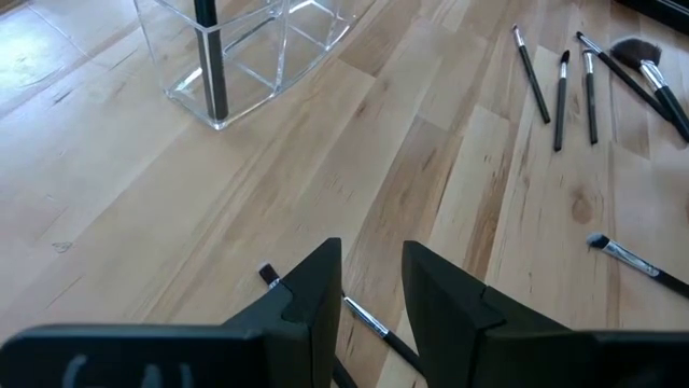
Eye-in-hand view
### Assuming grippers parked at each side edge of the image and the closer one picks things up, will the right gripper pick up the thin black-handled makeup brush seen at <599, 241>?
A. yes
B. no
A.

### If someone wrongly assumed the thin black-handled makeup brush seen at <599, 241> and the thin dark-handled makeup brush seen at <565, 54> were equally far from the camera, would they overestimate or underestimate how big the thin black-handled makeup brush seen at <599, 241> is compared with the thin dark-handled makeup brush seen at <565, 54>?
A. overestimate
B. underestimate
A.

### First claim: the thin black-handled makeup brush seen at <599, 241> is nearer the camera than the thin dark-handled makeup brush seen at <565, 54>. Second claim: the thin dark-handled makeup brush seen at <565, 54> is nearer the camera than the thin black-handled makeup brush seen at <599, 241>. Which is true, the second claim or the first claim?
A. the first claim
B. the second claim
A.

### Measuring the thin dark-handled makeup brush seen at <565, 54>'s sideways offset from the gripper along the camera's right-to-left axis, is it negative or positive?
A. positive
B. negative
B.

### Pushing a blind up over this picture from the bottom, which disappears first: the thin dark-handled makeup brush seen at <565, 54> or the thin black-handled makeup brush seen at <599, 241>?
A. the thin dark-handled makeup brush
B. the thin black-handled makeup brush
B.

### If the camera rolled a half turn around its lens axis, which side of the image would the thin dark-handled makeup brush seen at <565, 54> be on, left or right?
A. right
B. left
B.

